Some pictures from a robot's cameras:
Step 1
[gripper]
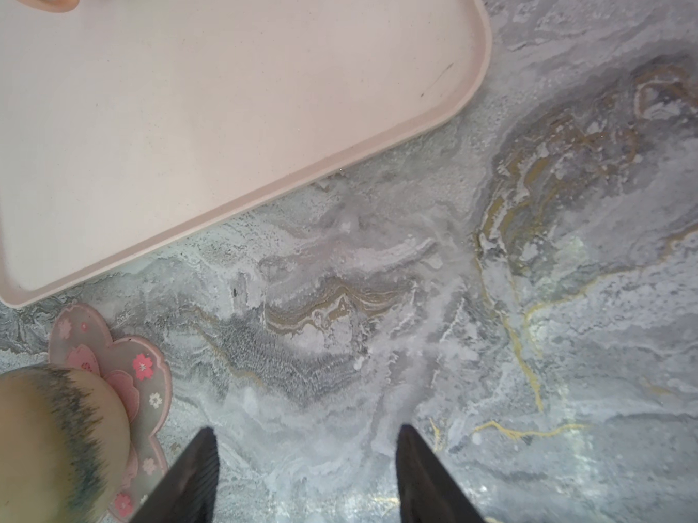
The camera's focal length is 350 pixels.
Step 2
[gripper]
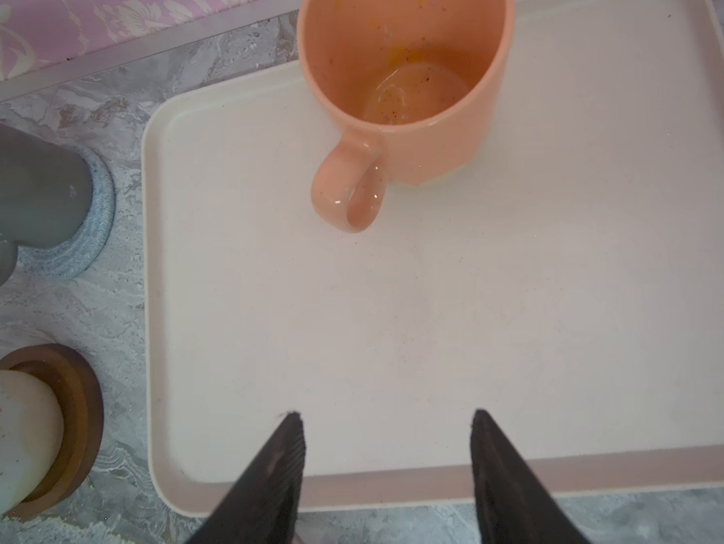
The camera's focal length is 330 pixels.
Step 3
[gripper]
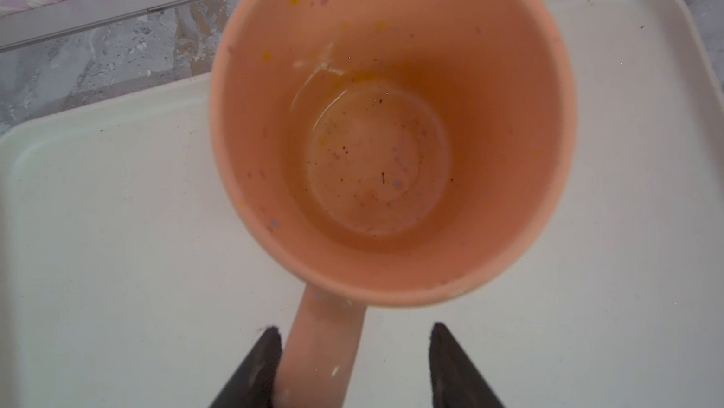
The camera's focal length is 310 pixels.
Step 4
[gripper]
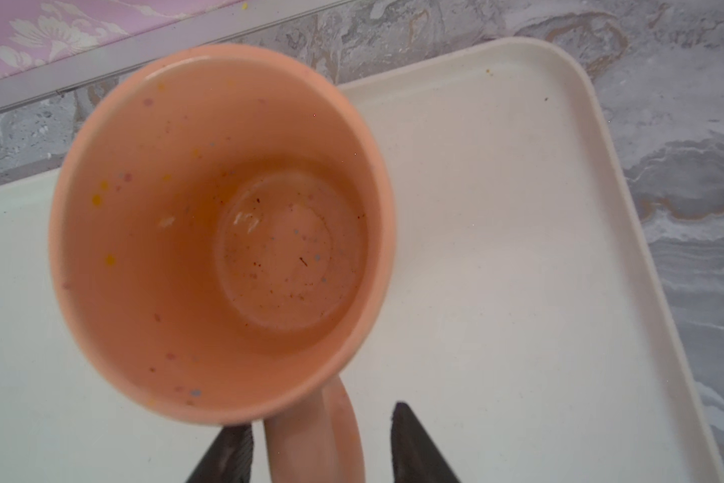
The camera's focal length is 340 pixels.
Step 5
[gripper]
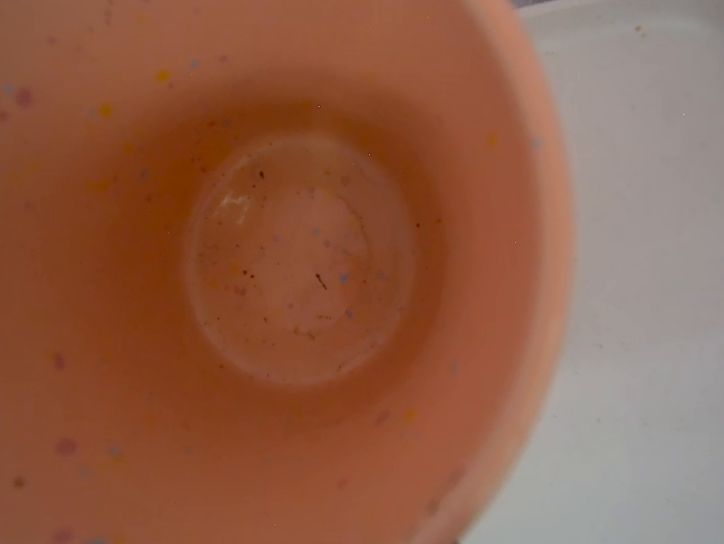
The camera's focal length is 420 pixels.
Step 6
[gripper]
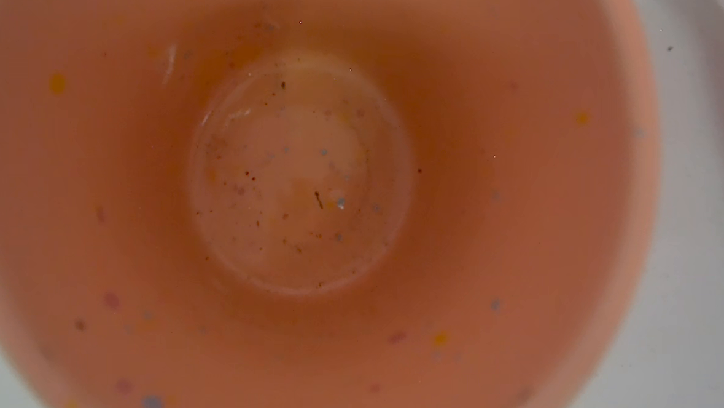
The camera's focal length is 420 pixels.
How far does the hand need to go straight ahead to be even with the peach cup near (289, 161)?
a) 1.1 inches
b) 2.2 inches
b)
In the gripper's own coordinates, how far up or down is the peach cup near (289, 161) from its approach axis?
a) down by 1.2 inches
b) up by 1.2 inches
b)
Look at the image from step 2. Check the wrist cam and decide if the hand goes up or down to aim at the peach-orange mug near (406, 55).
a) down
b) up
b)
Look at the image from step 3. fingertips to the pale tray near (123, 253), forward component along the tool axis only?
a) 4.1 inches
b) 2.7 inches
b)
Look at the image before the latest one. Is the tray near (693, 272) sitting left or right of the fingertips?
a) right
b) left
a)
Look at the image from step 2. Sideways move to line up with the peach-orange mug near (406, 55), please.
Right by 0.6 inches.
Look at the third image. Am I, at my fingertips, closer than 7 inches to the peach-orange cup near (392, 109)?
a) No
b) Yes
b)
